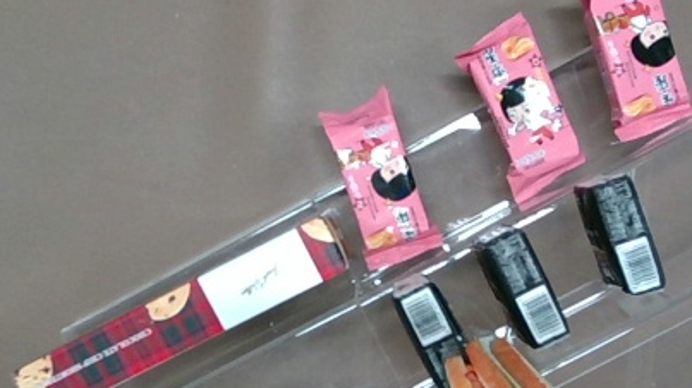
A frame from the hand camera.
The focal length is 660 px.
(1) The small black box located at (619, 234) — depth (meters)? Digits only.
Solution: 0.397
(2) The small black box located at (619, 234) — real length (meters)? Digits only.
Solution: 0.071
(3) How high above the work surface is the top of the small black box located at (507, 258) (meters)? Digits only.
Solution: 0.144
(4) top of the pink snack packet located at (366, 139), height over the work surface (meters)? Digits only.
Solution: 0.067
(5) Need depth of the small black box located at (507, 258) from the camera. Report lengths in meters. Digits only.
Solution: 0.398
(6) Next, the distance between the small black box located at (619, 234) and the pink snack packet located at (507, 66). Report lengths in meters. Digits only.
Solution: 0.149
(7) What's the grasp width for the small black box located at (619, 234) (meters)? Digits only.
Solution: 0.035
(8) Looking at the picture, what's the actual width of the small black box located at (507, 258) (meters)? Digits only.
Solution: 0.031
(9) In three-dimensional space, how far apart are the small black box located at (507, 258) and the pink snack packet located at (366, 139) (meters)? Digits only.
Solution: 0.139
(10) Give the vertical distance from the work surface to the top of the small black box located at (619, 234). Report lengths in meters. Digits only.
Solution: 0.143
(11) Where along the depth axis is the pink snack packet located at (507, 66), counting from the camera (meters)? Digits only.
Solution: 0.465
